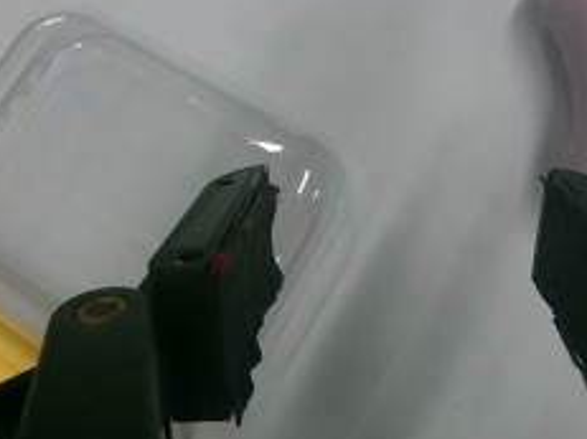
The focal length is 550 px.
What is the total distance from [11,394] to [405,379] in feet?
0.416

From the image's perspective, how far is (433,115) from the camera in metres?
0.185

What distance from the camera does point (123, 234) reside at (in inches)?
7.95

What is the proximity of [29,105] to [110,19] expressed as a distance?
0.045 meters

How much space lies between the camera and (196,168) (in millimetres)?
200

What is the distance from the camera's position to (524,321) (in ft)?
0.550

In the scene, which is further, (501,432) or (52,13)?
(52,13)

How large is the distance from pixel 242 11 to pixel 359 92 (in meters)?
0.056

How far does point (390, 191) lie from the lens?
0.184 meters

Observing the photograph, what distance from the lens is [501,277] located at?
0.562 ft

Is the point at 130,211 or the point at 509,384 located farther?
the point at 130,211

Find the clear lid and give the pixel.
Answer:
[107, 156]

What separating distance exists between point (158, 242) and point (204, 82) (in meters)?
0.060

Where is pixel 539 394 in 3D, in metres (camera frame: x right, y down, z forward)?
(0.075, 0.054, 0.163)

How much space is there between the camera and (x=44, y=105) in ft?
0.715

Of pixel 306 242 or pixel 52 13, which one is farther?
pixel 52 13

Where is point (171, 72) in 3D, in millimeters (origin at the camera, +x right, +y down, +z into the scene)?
(-45, -55, 209)

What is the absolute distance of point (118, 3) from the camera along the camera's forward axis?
8.64 inches
